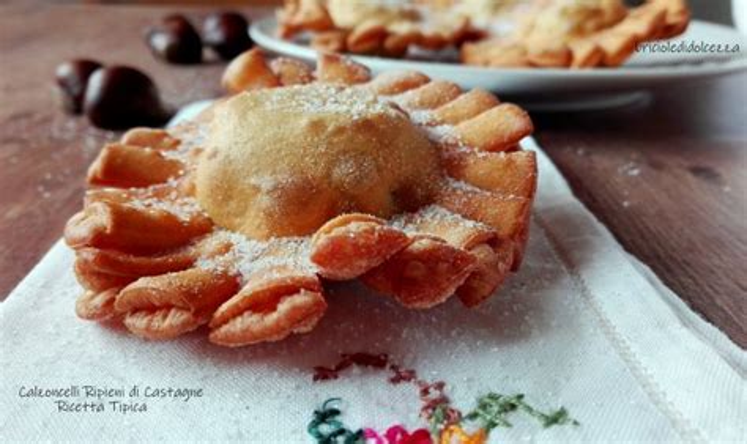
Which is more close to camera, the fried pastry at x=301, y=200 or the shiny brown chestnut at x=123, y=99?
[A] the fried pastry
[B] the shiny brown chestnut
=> A
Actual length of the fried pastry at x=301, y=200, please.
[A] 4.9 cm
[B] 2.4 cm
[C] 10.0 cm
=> C
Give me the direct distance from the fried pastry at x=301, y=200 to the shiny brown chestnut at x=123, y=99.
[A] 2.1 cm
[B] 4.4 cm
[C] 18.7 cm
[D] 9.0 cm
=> C
